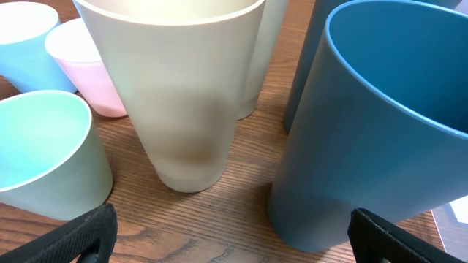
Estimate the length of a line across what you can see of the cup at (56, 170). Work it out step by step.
Actual span ≈ 9.2 cm
Edges: (56, 90), (56, 218)
Apparent span = 218 - 90 = 128 px
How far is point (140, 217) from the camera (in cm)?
20.0
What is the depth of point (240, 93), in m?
0.137
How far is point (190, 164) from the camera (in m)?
0.166
